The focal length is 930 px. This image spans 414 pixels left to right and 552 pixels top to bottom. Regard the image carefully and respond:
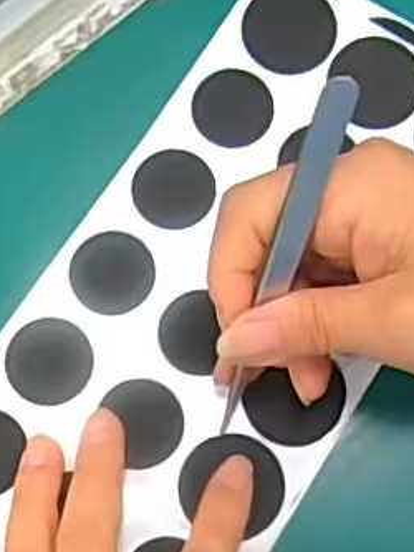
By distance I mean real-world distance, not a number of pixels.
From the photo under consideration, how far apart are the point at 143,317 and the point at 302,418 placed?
0.065m

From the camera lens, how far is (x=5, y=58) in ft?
1.164

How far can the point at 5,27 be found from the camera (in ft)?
1.175

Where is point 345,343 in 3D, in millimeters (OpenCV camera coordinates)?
(39, 19, 260)

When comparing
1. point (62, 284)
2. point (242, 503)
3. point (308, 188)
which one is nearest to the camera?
point (308, 188)

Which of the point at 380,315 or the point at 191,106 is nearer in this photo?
the point at 380,315

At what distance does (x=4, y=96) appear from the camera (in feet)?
1.149

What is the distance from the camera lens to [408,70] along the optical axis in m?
0.343

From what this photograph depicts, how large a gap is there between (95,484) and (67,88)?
0.487 ft

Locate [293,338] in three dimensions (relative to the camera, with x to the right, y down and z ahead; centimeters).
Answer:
(2.5, 1.8, 26.6)

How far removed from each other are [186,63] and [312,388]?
0.436 ft

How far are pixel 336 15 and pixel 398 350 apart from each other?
15.1 cm

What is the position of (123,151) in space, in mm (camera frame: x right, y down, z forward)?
(-30, -45, 339)

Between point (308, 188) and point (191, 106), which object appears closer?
point (308, 188)

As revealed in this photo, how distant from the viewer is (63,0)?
0.361 metres

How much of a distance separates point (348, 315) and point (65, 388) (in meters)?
0.110

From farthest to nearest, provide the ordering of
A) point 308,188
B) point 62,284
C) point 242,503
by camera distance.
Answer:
point 62,284, point 242,503, point 308,188

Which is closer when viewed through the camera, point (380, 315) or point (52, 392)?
point (380, 315)

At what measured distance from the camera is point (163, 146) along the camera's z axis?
33.8 cm

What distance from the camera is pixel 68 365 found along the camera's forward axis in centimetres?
31.9

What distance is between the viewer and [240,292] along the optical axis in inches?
10.58

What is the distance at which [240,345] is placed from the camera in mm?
267

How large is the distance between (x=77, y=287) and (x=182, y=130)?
69mm
